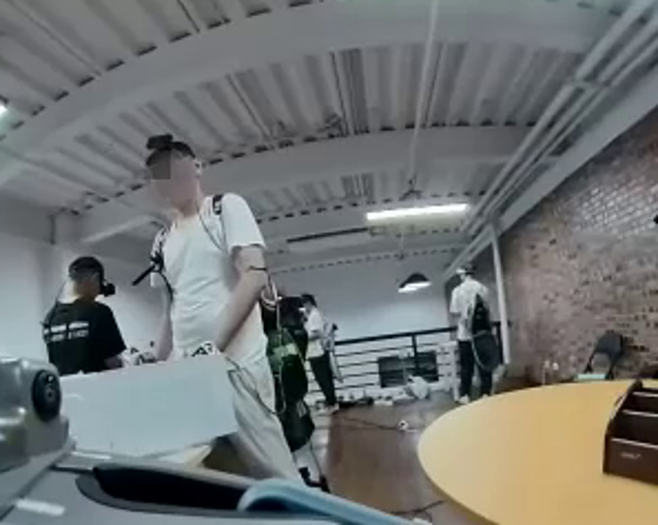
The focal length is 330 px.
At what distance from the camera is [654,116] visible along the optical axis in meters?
1.732

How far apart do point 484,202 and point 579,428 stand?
4301 mm

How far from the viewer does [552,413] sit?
66.9 cm

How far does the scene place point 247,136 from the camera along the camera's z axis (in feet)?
11.133

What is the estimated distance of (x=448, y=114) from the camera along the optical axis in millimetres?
3210

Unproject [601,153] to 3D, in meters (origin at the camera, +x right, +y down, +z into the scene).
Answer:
(2.240, -1.113, 2.397)

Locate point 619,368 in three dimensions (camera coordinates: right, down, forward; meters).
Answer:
(2.445, 0.746, 2.073)

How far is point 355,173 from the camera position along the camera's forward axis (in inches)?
139.68

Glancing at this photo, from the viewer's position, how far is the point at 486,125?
3.330 m

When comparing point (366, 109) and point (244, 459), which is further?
point (366, 109)

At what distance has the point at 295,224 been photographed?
17.680ft

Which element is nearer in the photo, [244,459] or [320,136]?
[244,459]

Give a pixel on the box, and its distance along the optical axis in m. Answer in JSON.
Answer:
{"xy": [650, 428], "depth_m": 0.306}

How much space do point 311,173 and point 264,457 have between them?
2.963 metres

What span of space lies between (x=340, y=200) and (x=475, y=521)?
4923 millimetres

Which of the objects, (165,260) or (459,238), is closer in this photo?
(165,260)

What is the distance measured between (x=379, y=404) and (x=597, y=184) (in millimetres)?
3811

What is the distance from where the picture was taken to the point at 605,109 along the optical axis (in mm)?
2267
